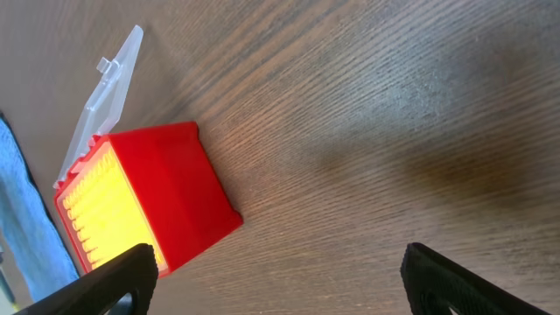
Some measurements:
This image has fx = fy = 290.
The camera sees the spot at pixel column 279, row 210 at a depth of 0.177 m.
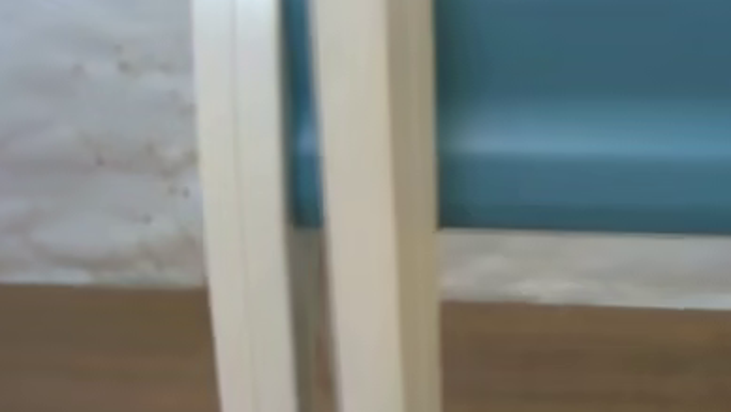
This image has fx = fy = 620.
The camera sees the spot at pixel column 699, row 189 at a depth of 0.132 m.
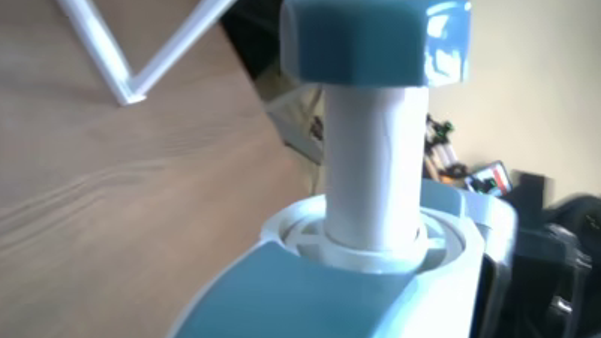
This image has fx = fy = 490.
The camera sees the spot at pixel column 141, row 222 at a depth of 0.497 m.
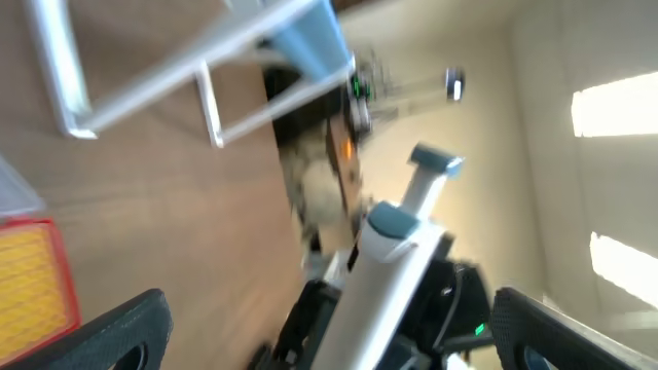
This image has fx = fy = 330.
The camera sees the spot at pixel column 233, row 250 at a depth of 0.632 m.
